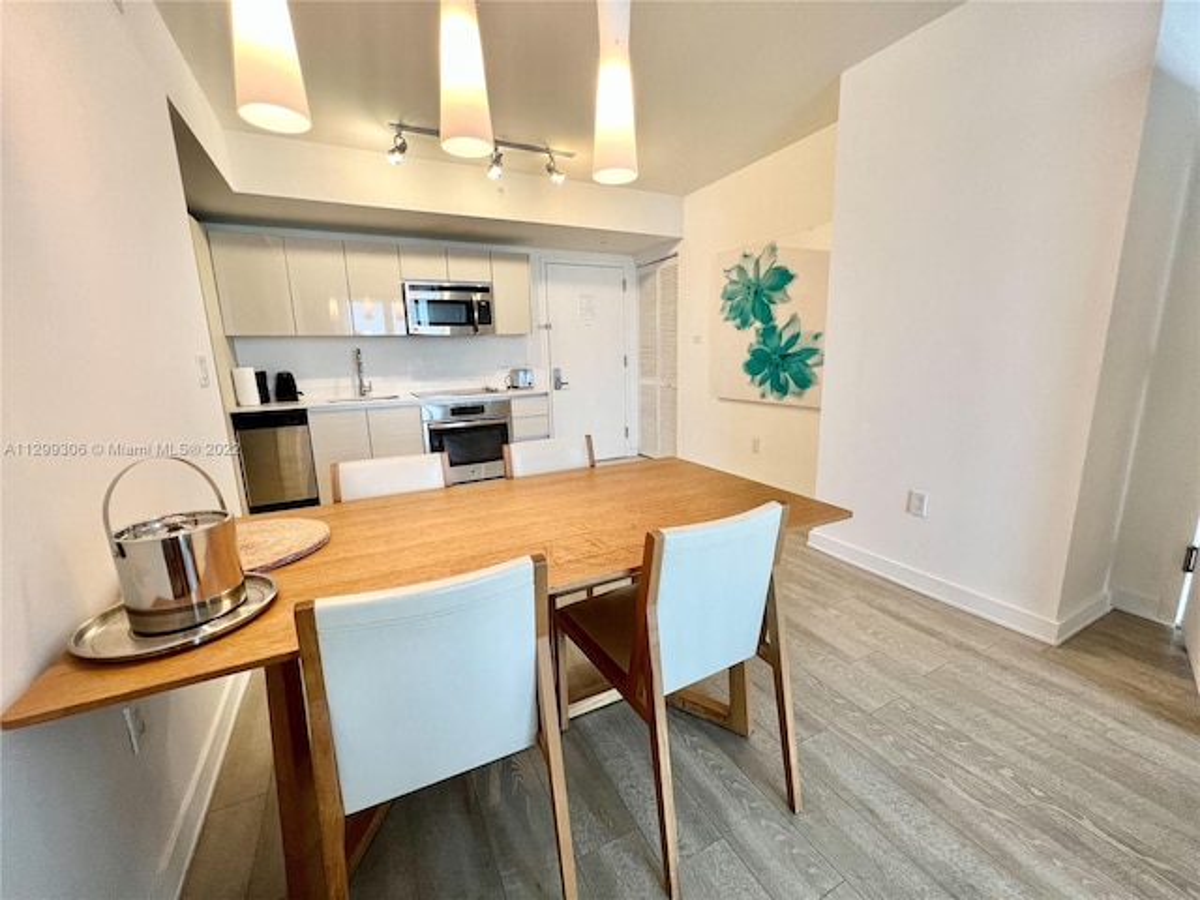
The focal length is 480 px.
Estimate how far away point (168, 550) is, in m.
0.83
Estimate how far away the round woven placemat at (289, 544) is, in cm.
120.4
